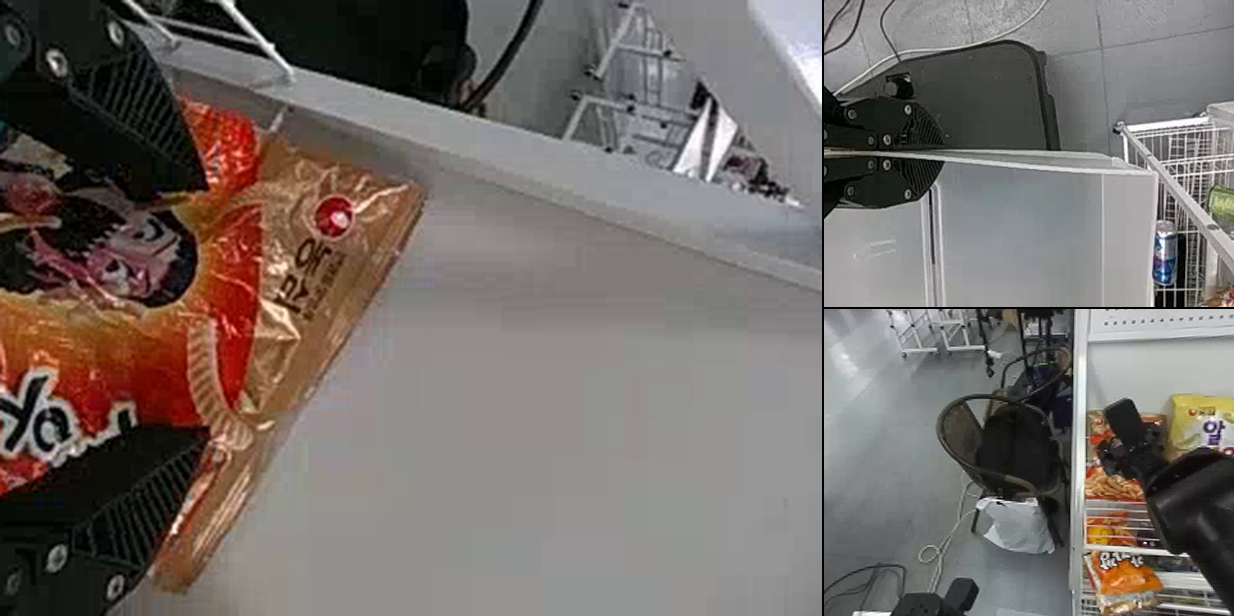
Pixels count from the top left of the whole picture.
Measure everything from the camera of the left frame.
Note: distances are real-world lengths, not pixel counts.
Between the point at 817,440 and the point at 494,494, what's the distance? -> 8.6 cm.
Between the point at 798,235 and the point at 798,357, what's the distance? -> 3.4 cm.
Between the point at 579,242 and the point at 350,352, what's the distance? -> 8.7 cm.
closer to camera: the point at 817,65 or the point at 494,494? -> The point at 817,65.
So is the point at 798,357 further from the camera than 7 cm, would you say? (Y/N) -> Y.
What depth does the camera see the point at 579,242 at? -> 17.7 cm.
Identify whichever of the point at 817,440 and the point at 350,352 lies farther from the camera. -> The point at 350,352.
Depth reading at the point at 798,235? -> 13.9 cm.
